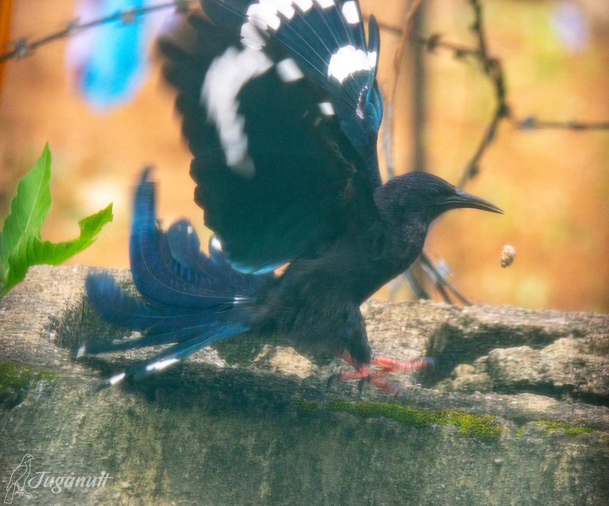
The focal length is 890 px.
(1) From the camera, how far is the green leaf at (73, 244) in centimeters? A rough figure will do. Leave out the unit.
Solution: 55
